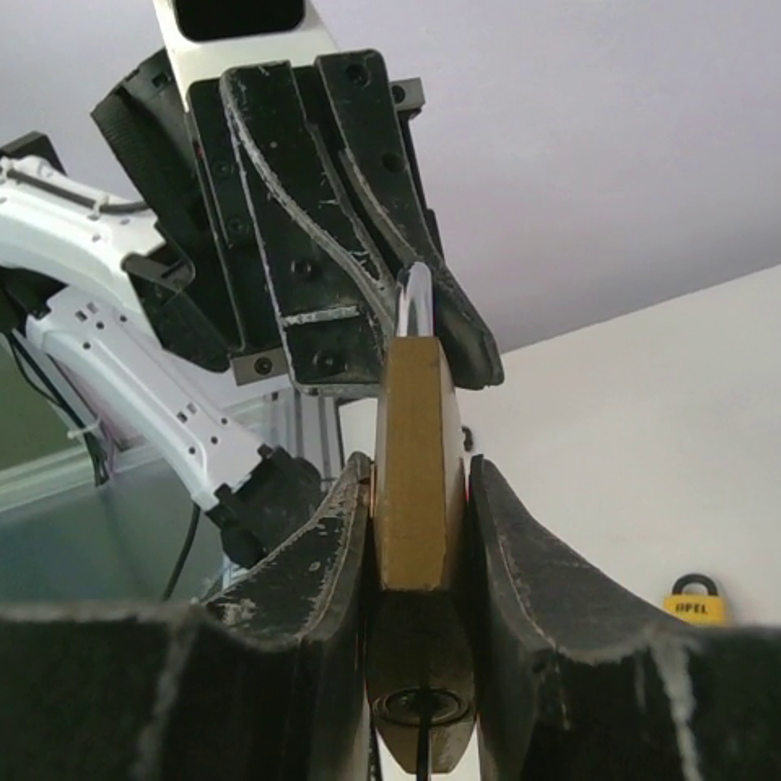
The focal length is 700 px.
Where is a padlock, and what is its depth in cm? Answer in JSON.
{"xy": [695, 602], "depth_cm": 51.0}
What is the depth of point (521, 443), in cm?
72.0
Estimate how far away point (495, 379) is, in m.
0.17
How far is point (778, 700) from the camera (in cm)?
3.2
